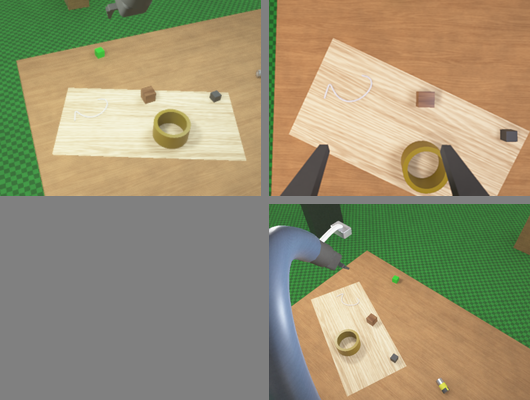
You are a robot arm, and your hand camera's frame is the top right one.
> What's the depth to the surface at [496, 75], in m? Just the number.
0.433
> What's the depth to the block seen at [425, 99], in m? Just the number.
0.389
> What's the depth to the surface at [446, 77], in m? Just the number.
0.425
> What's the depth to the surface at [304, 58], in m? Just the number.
0.401
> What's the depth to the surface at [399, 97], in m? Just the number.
0.419
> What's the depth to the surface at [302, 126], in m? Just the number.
0.404
